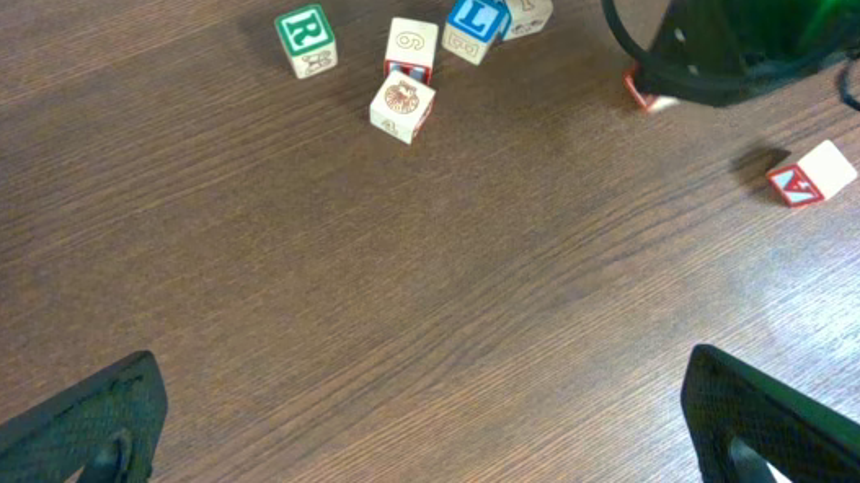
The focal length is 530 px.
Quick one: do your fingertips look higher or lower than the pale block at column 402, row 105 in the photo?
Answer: Lower.
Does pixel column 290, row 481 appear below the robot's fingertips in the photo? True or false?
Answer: True.
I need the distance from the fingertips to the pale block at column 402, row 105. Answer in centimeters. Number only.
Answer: 24.3
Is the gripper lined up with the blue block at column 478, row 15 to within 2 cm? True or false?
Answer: False.
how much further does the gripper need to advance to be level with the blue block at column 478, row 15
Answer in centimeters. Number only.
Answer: 28.6
